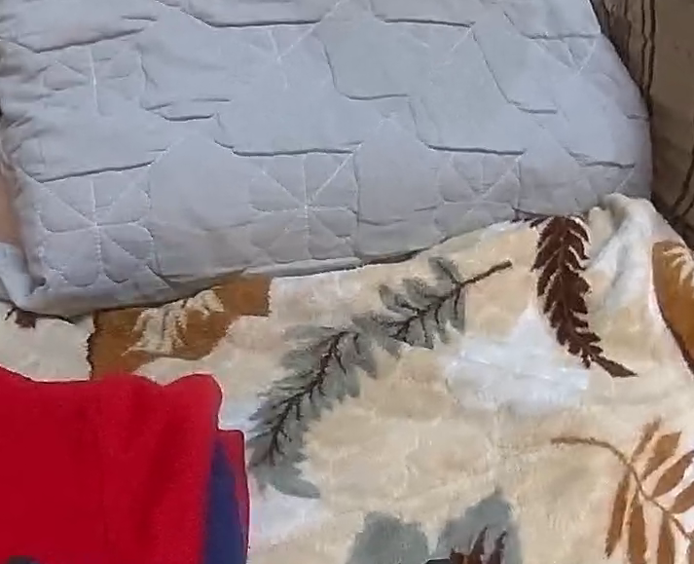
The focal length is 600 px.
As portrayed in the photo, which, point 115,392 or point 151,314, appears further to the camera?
point 151,314

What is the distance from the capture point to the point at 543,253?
1.302 feet

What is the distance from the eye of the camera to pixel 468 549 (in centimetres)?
23.3

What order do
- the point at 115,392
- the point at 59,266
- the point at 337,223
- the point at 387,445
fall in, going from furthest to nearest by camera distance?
the point at 337,223, the point at 59,266, the point at 387,445, the point at 115,392

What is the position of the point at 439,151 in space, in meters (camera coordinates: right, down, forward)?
(0.068, -0.095, 0.424)

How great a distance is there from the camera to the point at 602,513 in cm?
24.5

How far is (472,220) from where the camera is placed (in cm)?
43.2

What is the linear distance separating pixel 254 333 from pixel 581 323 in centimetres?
21.0

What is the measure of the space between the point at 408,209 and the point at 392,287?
0.229 feet

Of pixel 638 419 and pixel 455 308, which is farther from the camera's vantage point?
pixel 455 308

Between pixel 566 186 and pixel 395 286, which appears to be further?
pixel 566 186

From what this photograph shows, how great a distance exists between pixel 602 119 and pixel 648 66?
3.40 inches

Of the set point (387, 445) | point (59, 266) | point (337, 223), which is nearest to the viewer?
point (387, 445)

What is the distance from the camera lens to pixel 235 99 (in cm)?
40.0

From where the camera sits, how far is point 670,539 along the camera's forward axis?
0.23 meters

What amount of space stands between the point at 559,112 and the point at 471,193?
0.12 metres

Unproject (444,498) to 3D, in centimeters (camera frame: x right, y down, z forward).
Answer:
(4.7, 9.5, 25.7)

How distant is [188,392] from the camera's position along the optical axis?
24.4 cm

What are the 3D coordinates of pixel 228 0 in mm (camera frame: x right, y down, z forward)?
(-80, -222, 424)

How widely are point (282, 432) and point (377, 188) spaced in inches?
7.38

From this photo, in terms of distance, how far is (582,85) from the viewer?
483mm

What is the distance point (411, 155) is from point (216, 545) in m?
0.30

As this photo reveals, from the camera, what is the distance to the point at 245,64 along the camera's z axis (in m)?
0.41
